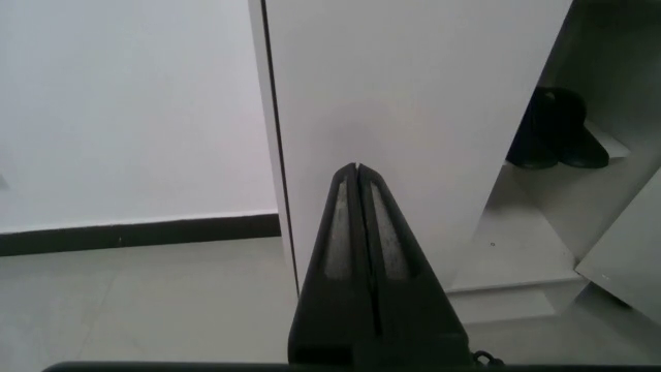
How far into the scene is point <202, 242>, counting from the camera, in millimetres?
905 mm

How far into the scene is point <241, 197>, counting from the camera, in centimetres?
83.8 cm

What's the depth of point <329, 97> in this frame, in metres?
0.338 m

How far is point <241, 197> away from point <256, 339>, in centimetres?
32.8 cm

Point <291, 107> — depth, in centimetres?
34.0 cm

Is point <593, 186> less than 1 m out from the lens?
yes

